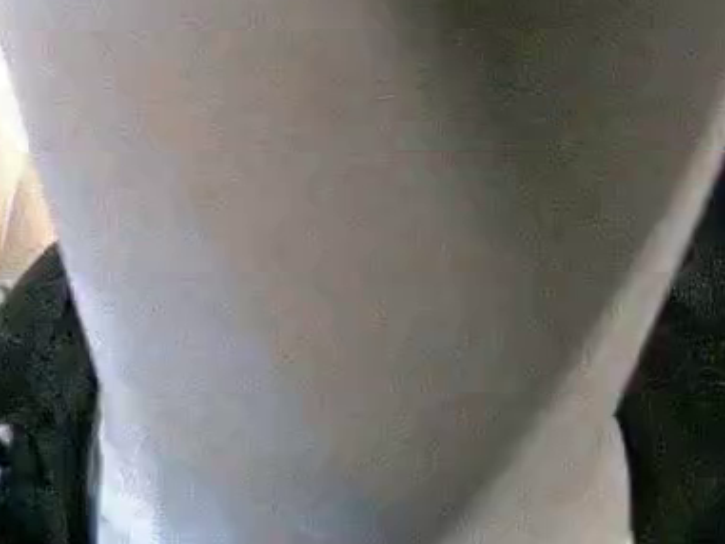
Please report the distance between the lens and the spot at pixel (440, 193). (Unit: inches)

around 1.9 inches

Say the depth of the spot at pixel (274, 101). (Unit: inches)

around 1.7 inches

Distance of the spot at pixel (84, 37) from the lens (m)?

around 0.043 meters

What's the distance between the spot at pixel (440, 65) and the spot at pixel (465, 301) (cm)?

around 1.8 centimeters

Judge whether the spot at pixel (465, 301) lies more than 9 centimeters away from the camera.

no

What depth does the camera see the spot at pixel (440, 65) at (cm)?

around 4.3 centimeters

